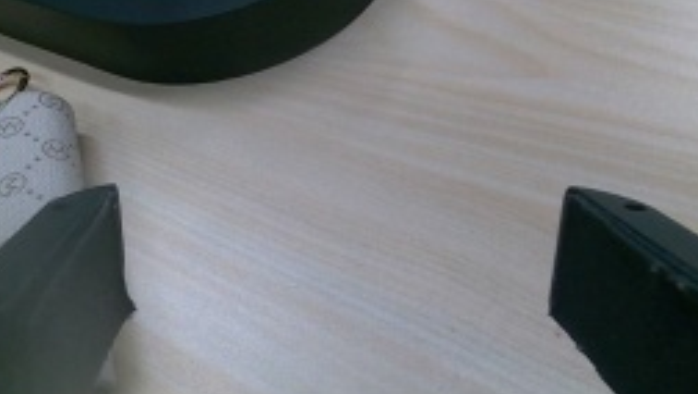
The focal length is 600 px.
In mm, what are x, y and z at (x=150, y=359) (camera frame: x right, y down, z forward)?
(-54, 44, 161)

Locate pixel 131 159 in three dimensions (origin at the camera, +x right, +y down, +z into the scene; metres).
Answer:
(-0.075, -0.013, 0.201)

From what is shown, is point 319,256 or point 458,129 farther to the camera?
point 458,129

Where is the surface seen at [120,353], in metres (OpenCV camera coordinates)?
(-0.064, 0.044, 0.162)

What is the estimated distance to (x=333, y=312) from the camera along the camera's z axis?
164mm

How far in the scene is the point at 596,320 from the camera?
3.54 inches

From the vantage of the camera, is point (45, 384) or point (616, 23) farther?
point (616, 23)

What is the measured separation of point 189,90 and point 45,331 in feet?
0.53

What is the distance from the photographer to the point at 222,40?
0.659ft

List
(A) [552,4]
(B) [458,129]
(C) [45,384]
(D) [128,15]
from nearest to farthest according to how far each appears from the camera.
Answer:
(C) [45,384] → (B) [458,129] → (A) [552,4] → (D) [128,15]

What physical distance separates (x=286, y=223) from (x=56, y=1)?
0.542 feet

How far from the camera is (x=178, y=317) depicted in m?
0.17

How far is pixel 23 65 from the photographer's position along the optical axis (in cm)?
23.5

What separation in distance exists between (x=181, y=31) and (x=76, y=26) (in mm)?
44

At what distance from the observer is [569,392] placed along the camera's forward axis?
0.484ft

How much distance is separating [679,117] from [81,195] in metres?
0.17

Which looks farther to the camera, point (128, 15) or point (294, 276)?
point (128, 15)

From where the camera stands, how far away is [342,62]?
0.707ft

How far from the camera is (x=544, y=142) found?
0.616 feet

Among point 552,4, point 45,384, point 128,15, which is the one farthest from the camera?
point 128,15

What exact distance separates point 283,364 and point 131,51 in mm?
123

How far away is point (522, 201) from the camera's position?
6.99 inches

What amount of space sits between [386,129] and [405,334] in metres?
0.07
